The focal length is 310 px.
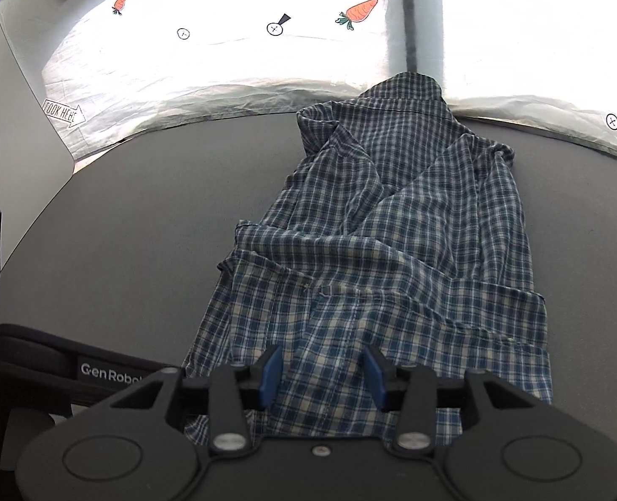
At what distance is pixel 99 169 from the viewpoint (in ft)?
1.864

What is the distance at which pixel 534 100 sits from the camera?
0.349 metres

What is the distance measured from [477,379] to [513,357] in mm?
123

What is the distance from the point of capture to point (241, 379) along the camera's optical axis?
9.1cm

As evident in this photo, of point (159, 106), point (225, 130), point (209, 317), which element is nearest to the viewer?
point (209, 317)

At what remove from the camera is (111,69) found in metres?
0.527

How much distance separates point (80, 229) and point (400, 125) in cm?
50.5

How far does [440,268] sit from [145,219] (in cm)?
35.9

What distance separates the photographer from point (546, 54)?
0.282 meters

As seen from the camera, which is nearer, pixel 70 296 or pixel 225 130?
pixel 70 296

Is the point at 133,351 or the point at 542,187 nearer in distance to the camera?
the point at 133,351

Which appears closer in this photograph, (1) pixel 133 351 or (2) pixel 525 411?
(2) pixel 525 411

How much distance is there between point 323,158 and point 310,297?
154mm

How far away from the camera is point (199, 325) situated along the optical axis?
0.253 metres

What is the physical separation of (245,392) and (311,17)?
503 millimetres

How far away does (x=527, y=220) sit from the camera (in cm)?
26.1

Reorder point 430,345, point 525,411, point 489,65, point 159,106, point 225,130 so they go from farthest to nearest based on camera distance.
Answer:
1. point 159,106
2. point 225,130
3. point 489,65
4. point 430,345
5. point 525,411

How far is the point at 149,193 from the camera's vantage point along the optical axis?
42.5 centimetres

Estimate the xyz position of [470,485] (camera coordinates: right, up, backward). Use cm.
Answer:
(2.7, -3.9, -3.6)

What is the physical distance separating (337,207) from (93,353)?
9.13 inches

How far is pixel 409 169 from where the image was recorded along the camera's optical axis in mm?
325

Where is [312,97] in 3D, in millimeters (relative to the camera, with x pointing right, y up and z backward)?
(4, 261, -492)

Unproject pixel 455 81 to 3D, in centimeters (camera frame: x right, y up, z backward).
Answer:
(21.3, 25.6, -38.2)
